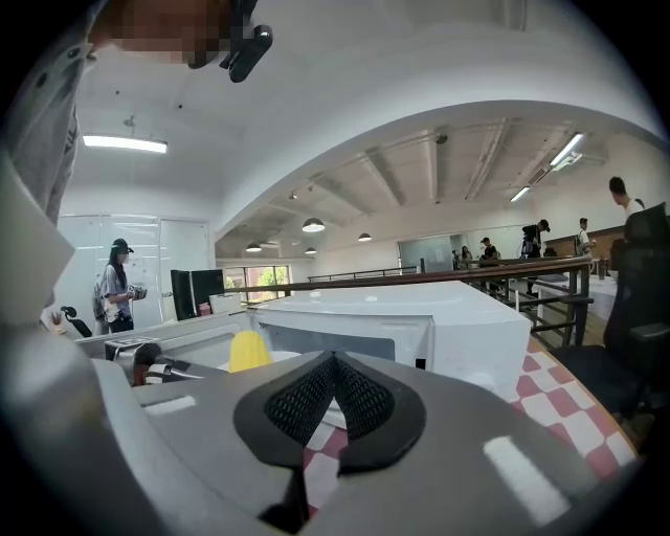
> The point at (331, 267) closer than the point at (326, 320)? Answer yes or no.
No.
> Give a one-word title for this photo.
Workspace
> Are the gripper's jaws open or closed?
Partly open
> Tell me which of the microwave at (419, 325) and the point at (465, 376) sits nearer to the lens.
That would be the point at (465, 376).
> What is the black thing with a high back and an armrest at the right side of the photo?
It is an office chair.
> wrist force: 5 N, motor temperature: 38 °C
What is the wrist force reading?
The wrist force reading is 5 N.
